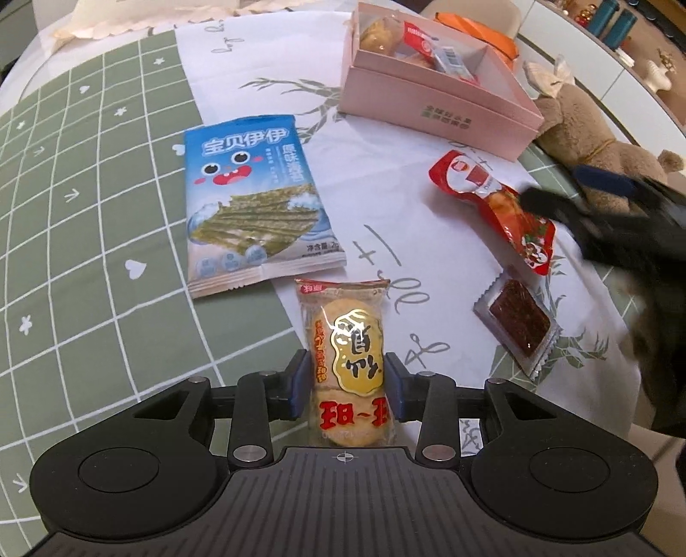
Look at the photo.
**Question:** What depth does the camera see the spot at [276, 197] at?
**Answer:** The depth is 192 mm.

**Question:** Which is nearer in depth, the green checked cloth located at [86, 256] or the orange bag located at [476, 30]?
**Answer:** The green checked cloth is nearer.

**Question:** Hey, which is nearer the camera, the red snack pouch located at [497, 201] or the brown plush toy located at [600, 145]?
**Answer:** It looks like the red snack pouch is nearer.

**Question:** Report the depth value at the spot at [545, 184].
**Answer:** Roughly 304 mm from the viewpoint.

**Question:** Quick one: depth of the pink box located at [433, 107]?
**Answer:** Approximately 255 mm.

